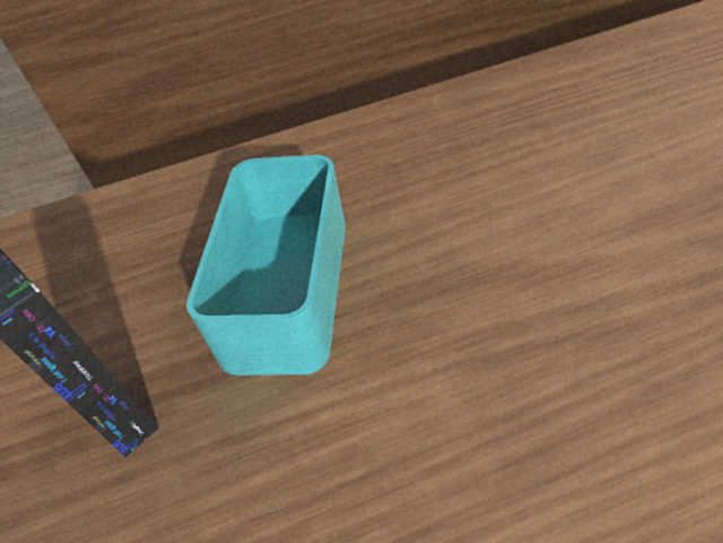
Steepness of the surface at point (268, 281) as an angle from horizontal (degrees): 0
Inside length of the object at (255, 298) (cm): 13.1
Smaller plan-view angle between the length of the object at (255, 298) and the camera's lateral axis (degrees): 86
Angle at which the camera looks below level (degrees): 48
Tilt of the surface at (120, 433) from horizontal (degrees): 90
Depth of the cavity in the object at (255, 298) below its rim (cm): 5.2
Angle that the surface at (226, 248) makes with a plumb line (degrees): 0
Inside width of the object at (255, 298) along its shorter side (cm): 6.4
